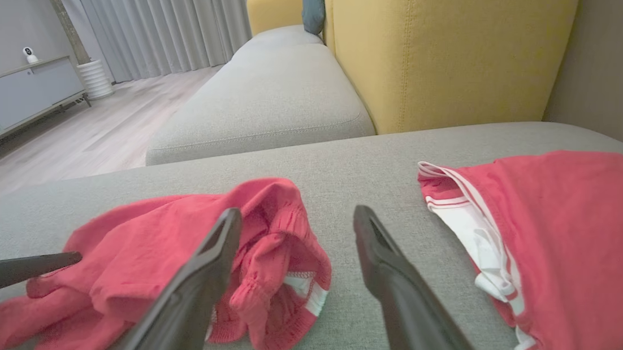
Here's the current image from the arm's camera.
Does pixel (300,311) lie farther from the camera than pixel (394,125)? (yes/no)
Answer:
No
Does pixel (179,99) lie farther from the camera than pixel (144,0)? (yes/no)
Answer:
No
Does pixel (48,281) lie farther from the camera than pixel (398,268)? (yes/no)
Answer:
Yes
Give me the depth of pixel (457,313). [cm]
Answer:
18.9 cm
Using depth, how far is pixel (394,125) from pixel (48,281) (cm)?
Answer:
57.9 cm
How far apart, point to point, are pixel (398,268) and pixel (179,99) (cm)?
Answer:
267.7 cm
